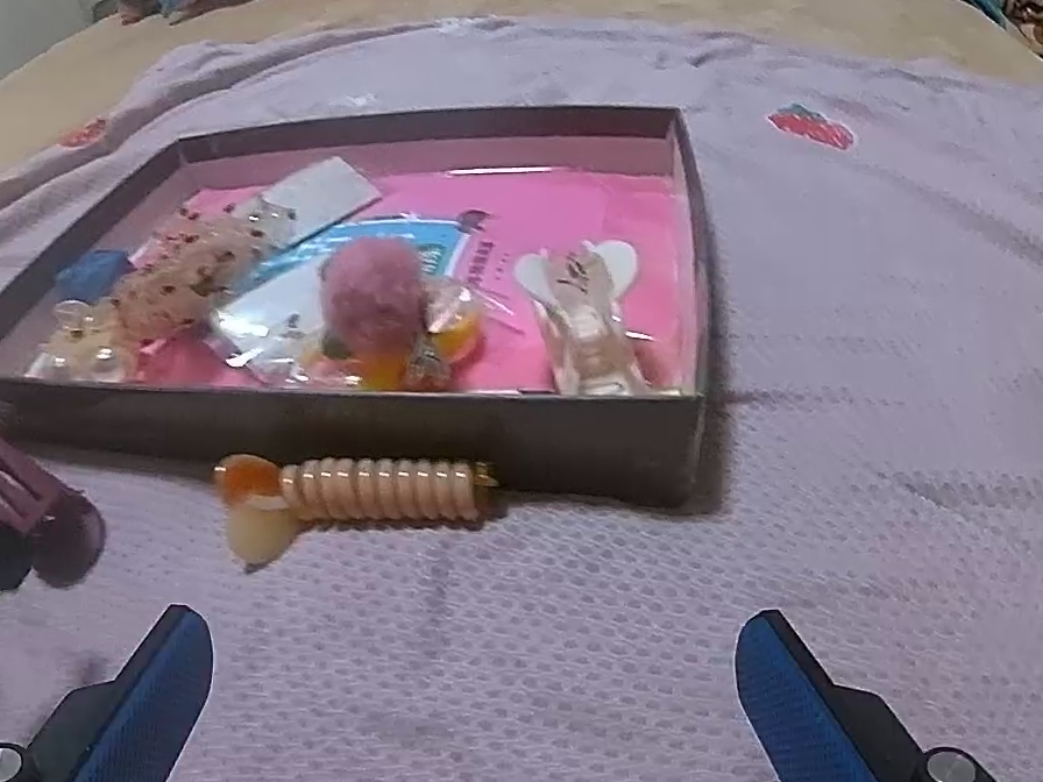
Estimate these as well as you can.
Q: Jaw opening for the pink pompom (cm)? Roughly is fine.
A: 3 cm
